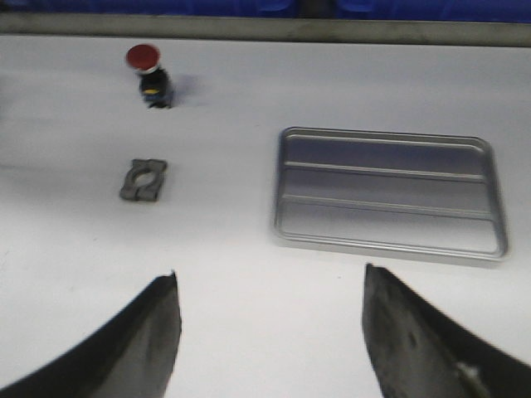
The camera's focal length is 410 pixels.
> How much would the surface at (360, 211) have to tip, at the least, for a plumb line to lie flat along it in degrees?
83
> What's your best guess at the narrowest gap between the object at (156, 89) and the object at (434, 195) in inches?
5.7
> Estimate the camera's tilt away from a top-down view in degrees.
28
